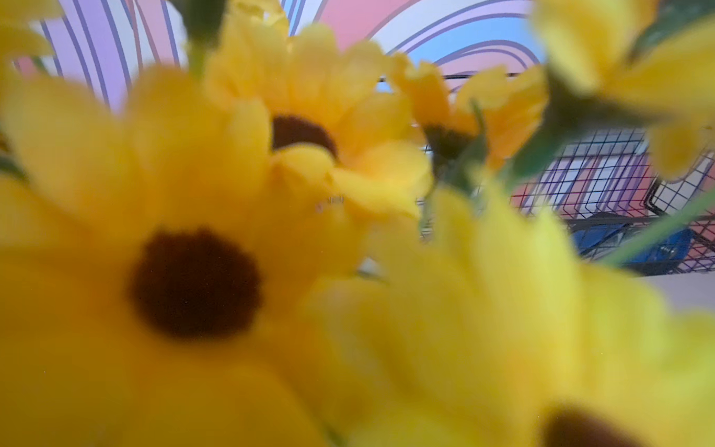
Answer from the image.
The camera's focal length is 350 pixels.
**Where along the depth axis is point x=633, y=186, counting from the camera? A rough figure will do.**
46 centimetres

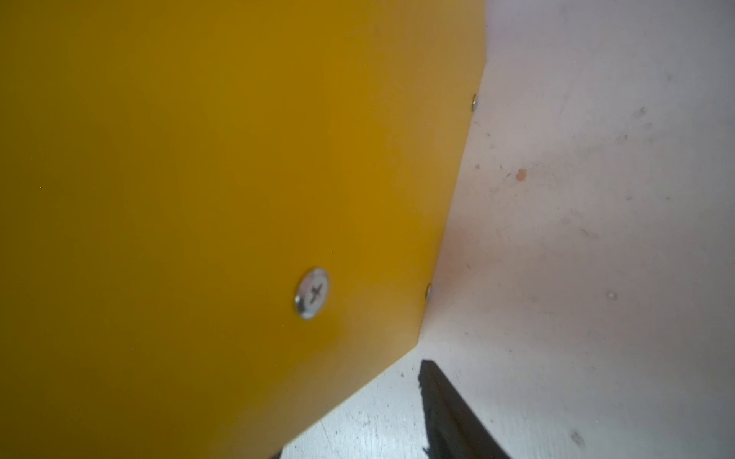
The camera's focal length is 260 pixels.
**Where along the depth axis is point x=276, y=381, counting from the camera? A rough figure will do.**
7 centimetres

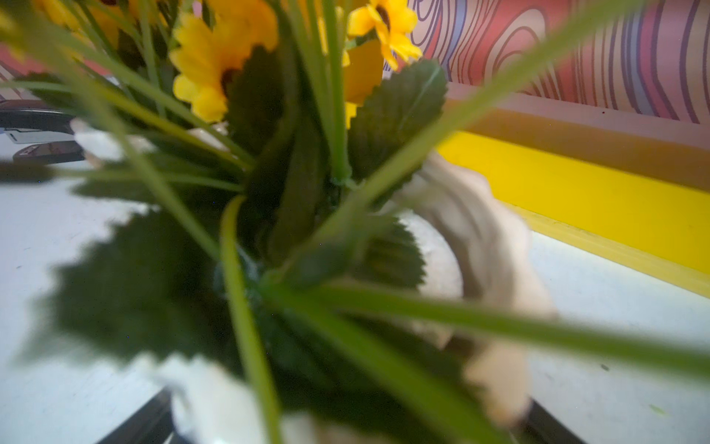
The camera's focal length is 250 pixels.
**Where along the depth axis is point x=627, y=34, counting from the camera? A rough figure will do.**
33 centimetres

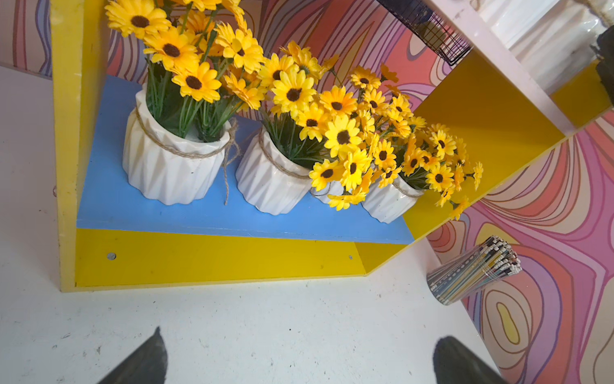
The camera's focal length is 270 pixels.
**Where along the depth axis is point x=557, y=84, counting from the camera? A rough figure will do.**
32 centimetres

